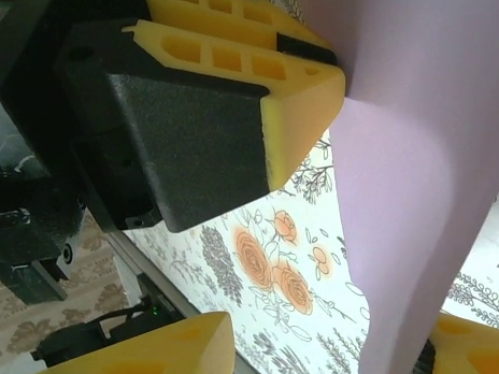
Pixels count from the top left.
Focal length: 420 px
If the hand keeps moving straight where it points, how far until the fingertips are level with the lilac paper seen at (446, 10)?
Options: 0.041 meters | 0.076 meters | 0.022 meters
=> 0.041 meters
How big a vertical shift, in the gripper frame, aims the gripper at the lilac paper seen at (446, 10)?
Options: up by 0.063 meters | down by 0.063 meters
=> up by 0.063 meters
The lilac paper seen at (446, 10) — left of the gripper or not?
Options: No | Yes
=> No
